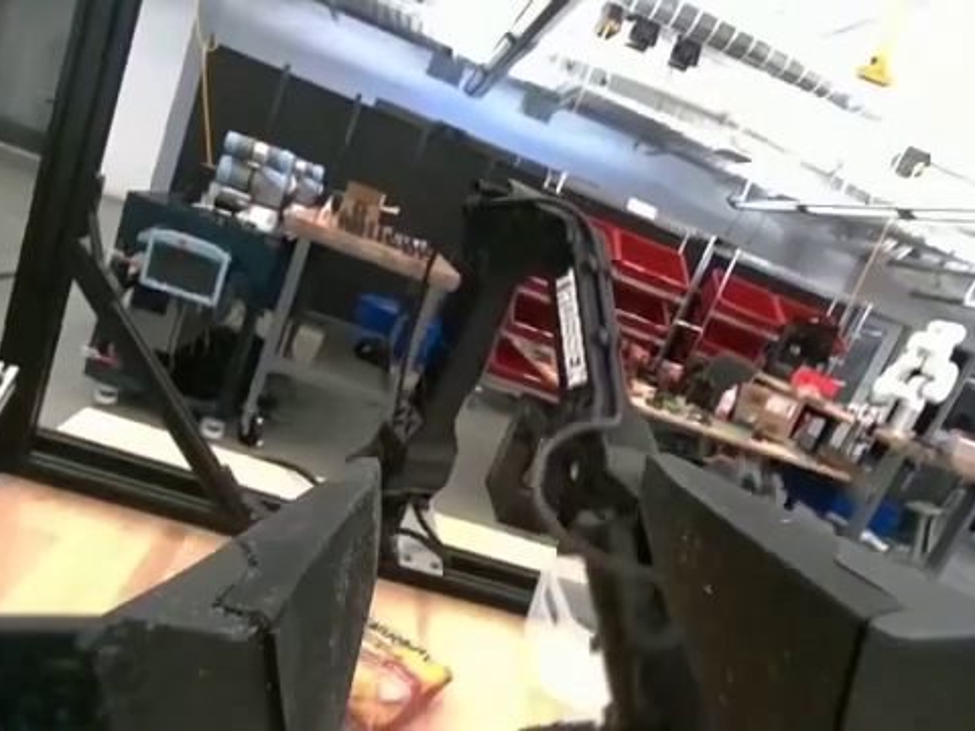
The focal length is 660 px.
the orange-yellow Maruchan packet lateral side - left
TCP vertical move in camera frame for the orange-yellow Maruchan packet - down
